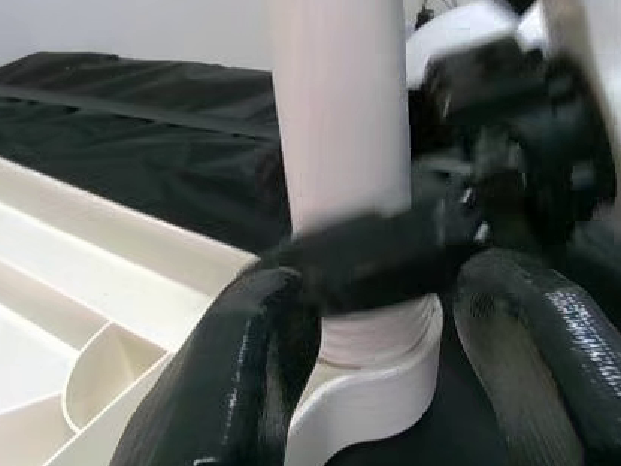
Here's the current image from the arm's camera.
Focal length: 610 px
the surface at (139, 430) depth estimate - 2.6in.
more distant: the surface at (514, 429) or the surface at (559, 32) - The surface at (559, 32).
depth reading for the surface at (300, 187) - 7.0in.
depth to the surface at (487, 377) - 3.6in.
